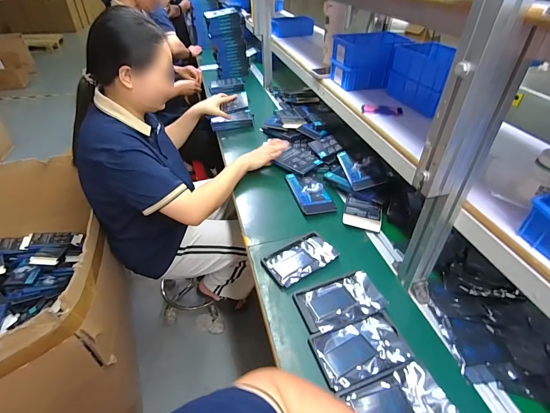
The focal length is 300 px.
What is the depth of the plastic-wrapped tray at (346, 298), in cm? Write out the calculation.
Edge pixels: (301, 317), (378, 290)
Actual size ≈ 16.5 cm
Size in pixels = √((378 - 301)² + (317 - 290)²) = 82 px
Distance = focal length · actual size / size in pixels = 300 · 16.5 / 82 = 60.4 cm
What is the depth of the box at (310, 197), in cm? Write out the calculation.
Edge pixels: (286, 175), (336, 211)
Actual size ≈ 17.9 cm
Size in pixels = √((336 - 286)² + (211 - 175)²) = 62 px
Distance = focal length · actual size / size in pixels = 300 · 17.9 / 62 = 86.6 cm
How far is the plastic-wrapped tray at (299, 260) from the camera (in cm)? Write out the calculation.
Edge pixels: (270, 276), (328, 242)
Actual size ≈ 15.3 cm
Size in pixels = √((328 - 270)² + (276 - 242)²) = 67 px
Distance = focal length · actual size / size in pixels = 300 · 15.3 / 67 = 68.5 cm
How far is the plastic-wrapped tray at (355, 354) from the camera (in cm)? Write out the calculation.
Edge pixels: (320, 367), (397, 331)
Actual size ≈ 15.1 cm
Size in pixels = √((397 - 320)² + (367 - 331)²) = 85 px
Distance = focal length · actual size / size in pixels = 300 · 15.1 / 85 = 53.3 cm
